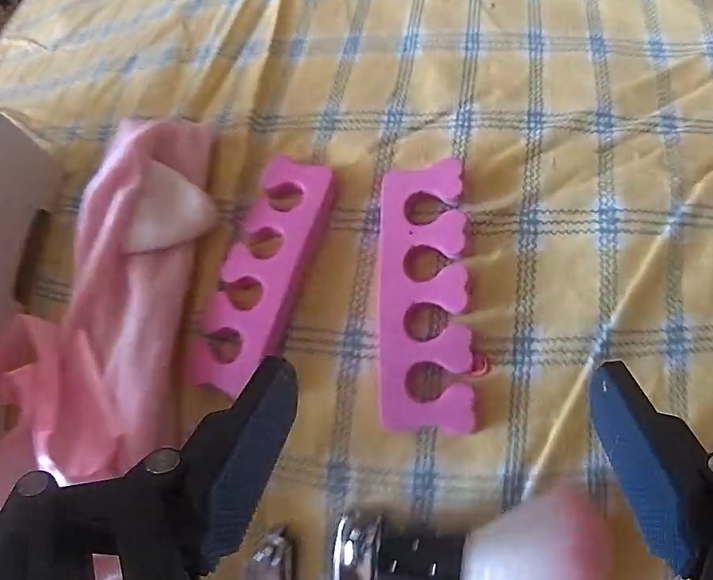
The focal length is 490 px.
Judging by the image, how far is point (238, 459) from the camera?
0.087 m

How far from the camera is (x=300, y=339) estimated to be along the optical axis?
0.175 m

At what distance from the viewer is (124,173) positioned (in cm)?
18.2

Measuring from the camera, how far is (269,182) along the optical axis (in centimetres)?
19.0

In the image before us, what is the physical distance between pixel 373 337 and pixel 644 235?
102mm

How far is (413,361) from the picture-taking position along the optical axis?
157 mm

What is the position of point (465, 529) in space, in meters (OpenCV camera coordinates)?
(0.031, 0.078, 0.142)

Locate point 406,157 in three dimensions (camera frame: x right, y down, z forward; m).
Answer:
(0.019, -0.051, 0.185)

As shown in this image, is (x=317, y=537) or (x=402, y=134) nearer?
(x=317, y=537)

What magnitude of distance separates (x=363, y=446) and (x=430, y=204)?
88 mm

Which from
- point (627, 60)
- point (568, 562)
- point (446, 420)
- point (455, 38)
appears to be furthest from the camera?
point (455, 38)

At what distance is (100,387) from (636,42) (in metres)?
0.270

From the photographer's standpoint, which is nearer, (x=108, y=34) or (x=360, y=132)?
(x=360, y=132)

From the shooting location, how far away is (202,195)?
182 mm

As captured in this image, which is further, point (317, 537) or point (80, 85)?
point (80, 85)

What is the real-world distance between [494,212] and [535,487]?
96 millimetres

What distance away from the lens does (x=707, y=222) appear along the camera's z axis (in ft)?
0.474

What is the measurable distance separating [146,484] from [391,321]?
10.2 cm

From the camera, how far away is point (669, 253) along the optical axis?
0.146m

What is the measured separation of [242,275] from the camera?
0.588 ft

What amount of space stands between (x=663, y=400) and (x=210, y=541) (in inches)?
5.44

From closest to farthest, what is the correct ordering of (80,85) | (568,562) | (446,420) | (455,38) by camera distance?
(568,562)
(446,420)
(455,38)
(80,85)

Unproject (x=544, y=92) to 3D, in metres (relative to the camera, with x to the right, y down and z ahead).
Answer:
(0.075, -0.080, 0.178)
